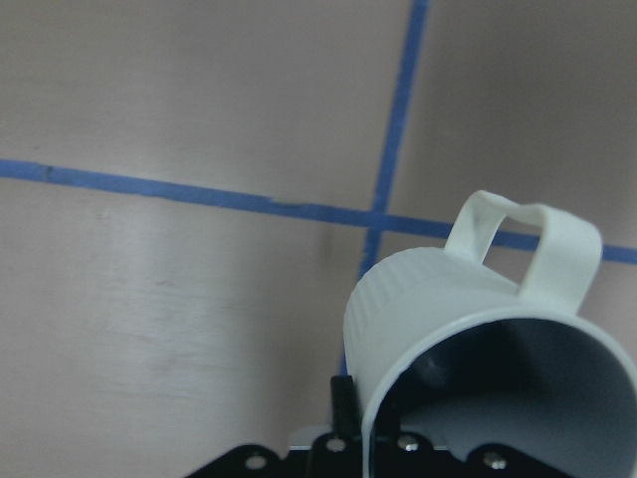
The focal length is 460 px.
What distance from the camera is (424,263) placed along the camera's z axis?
0.18 m

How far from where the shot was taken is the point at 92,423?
0.946ft

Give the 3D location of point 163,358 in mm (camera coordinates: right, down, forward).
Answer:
(-99, 75, 287)

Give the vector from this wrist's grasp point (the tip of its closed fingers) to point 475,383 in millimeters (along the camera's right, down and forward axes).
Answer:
(53, 4, 35)

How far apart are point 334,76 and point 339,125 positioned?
0.03 meters

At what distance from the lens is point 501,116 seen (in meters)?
0.29

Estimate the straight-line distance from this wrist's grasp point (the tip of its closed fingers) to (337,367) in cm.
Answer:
14.2

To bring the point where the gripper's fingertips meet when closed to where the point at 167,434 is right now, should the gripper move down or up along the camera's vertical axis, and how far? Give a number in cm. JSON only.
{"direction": "down", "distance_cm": 6.7}

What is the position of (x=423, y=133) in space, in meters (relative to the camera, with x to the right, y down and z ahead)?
(0.062, -0.064, 0.283)

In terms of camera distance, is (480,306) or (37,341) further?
(37,341)

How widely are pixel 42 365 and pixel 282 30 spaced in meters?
0.25

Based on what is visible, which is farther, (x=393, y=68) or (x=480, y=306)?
(x=393, y=68)

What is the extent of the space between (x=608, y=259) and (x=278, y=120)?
235 millimetres

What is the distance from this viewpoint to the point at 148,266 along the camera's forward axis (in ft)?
0.91

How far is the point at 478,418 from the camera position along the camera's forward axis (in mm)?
184

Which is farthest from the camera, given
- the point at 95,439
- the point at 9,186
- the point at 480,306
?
the point at 95,439

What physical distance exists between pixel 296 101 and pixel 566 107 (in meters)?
0.17

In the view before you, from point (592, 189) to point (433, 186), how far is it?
107 millimetres

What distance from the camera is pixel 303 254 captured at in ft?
0.94

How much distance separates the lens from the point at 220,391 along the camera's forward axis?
294 millimetres

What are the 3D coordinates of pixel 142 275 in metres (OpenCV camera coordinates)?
(-0.109, 0.022, 0.278)

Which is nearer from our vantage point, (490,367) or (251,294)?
(490,367)

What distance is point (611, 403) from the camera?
151 millimetres

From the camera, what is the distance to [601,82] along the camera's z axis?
0.948ft

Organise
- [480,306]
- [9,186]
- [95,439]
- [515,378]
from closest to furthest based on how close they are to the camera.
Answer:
1. [480,306]
2. [515,378]
3. [9,186]
4. [95,439]

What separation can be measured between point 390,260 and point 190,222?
139 millimetres

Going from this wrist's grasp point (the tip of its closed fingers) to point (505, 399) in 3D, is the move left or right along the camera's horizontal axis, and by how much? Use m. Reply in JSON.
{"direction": "right", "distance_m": 0.060}
